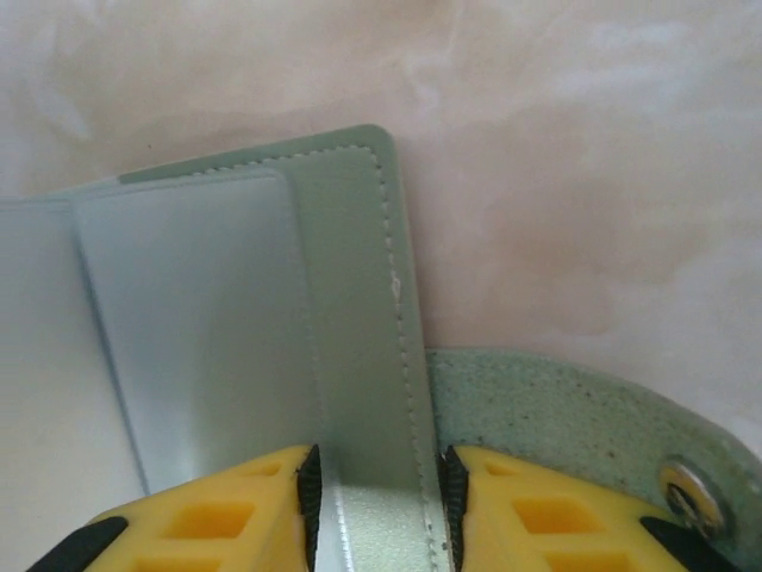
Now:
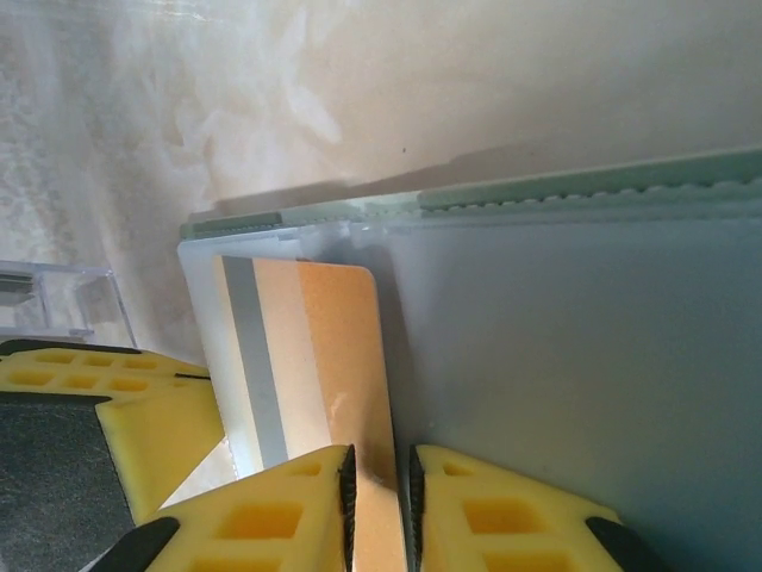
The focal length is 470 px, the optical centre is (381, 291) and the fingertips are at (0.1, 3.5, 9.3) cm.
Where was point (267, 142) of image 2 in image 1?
[9, 137]
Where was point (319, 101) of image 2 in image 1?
[70, 104]
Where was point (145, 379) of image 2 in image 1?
out of view
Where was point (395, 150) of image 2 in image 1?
[142, 147]
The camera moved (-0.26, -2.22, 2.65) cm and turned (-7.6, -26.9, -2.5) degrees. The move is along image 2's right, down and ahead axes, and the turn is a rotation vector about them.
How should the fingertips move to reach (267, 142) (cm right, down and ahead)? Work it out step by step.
Match in image 1: (9, 137)
Lens distortion: small
With the camera's turn undone = (9, 137) rotated by (7.6, 26.9, 2.5) degrees = (283, 94)
Disparity in y = 94 − 142 = -48 px
Pixels from centre = 94 − 291 = -197 px
Depth = (focal length × move down − pixels from centre × move ahead) ÷ disparity = (470 × (-2.22) − (-197) × 2.65) ÷ (-48) = (-1043.4 − (-522.05)) ÷ (-48) = -521.35 ÷ (-48) = 10.9 cm
Right of the camera = (x − centre x) × depth ÷ focal length = (267 − 381) × 10.9 ÷ 470 = -2.6 cm
Down from the camera = (y − centre y) × depth ÷ focal length = (142 − 291) × 10.9 ÷ 470 = -3.5 cm
Offset = (right, down, depth) − fingertips = (-2.6, -3.5, 10.9) − (0.1, 3.5, 9.3) = (-2.7, -7.0, 1.6) cm
Is that point where the fingertips would close? no
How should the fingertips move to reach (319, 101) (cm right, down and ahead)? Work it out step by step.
Match in image 1: (70, 104)
Lens distortion: small
With the camera's turn undone = (70, 104) rotated by (7.6, 26.9, 2.5) degrees = (326, 57)
Disparity in y = 57 − 101 = -44 px
Pixels from centre = 57 − 291 = -234 px
Depth = (focal length × move down − pixels from centre × move ahead) ÷ disparity = (470 × (-2.22) − (-234) × 2.65) ÷ (-44) = (-1043.4 − (-620.1)) ÷ (-44) = -423.3 ÷ (-44) = 9.6 cm
Right of the camera = (x − centre x) × depth ÷ focal length = (319 − 381) × 9.6 ÷ 470 = -1.3 cm
Down from the camera = (y − centre y) × depth ÷ focal length = (101 − 291) × 9.6 ÷ 470 = -3.9 cm
Offset = (right, down, depth) − fingertips = (-1.3, -3.9, 9.6) − (0.1, 3.5, 9.3) = (-1.4, -7.4, 0.3) cm
Is that point where the fingertips would close? no
